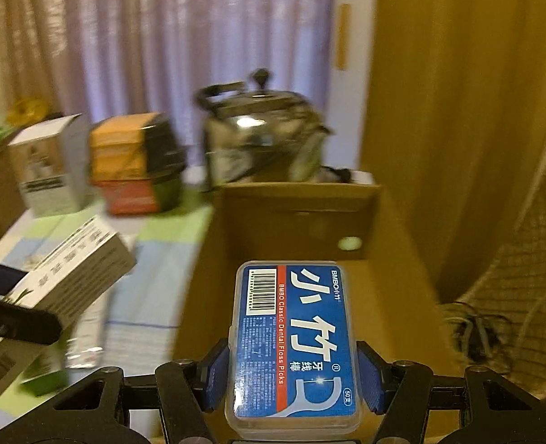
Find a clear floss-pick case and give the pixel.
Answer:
(294, 342)

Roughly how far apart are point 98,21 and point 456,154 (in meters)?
1.571

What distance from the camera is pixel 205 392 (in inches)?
3.46

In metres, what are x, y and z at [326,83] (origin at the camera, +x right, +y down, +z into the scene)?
(0.229, -0.625, 1.418)

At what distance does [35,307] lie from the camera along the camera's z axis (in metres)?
0.141

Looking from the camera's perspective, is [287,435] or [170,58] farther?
[170,58]

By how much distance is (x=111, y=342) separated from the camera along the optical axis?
14.96 inches

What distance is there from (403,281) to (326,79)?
4.209ft

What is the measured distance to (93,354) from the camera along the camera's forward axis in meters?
0.352

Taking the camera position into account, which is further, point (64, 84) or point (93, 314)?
point (64, 84)

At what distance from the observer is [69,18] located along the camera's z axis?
1.238 metres

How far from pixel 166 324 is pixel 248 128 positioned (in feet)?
1.025

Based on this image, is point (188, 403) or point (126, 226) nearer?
point (188, 403)

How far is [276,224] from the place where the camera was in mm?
465

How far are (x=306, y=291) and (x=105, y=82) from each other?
1675 mm

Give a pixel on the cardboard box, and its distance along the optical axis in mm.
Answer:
[299, 202], 444 mm

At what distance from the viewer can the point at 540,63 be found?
1.788 feet

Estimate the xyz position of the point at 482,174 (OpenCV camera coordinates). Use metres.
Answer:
(0.516, -0.136, 0.729)

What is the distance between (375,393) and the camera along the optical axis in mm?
93
